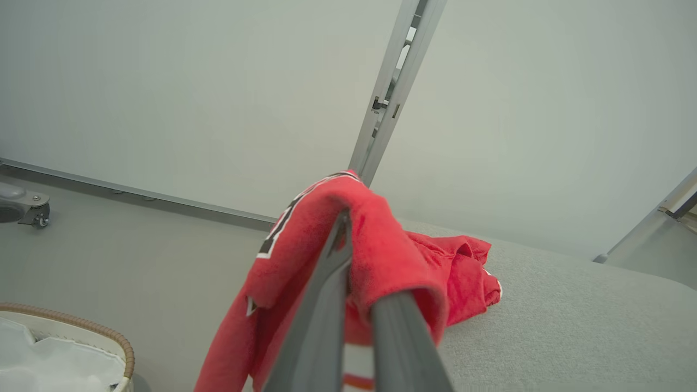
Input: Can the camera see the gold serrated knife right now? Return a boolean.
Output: false
Input: How far does the basket lie from the point of view of this shot?
Output: approximately 39.6 centimeters
Input: What depth does the camera see point column 130, row 148 at?
Output: approximately 69.1 centimeters
Input: How far into the scene is point column 148, row 105, counting from the camera?
Output: approximately 63.2 centimeters
